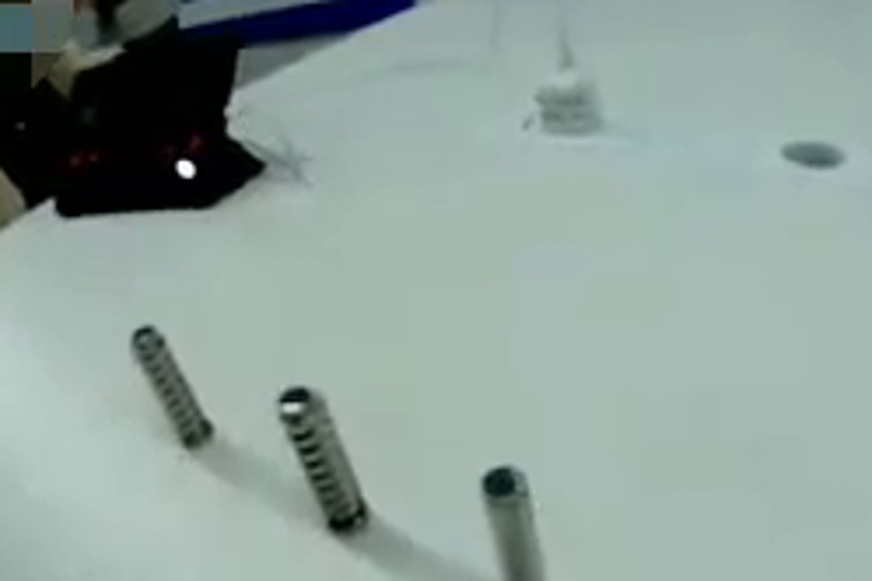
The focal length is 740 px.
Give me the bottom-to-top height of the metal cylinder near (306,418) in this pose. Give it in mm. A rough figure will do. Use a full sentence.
In this pose, the height of the metal cylinder near (306,418) is 57 mm.
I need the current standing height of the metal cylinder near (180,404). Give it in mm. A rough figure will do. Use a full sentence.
As it sits, the metal cylinder near (180,404) is 55 mm tall.
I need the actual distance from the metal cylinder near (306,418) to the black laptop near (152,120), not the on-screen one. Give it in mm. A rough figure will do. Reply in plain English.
Straight-line distance, the metal cylinder near (306,418) to the black laptop near (152,120): 455 mm.
